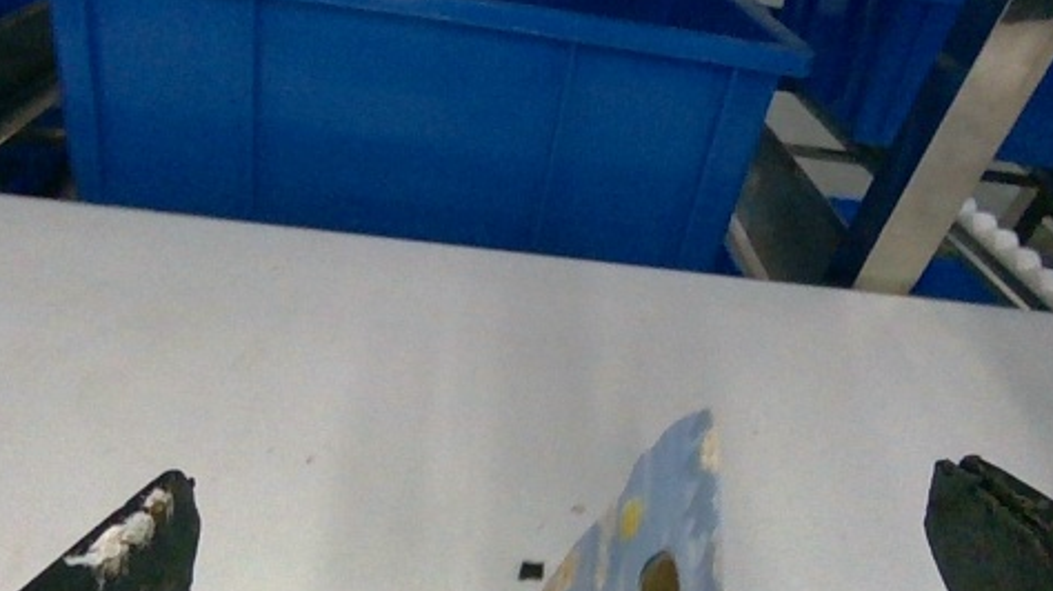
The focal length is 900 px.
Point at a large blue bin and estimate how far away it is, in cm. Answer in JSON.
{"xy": [285, 56], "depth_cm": 54.1}
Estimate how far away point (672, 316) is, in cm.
50.8
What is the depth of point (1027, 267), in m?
0.769
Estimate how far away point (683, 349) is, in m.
0.492
